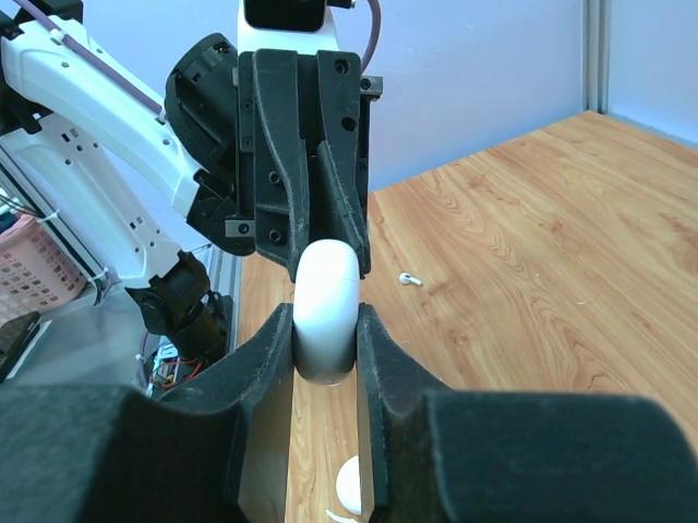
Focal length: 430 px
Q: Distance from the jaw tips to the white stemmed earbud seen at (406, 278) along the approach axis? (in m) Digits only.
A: 0.268
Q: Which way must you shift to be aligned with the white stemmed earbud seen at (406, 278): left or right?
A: right
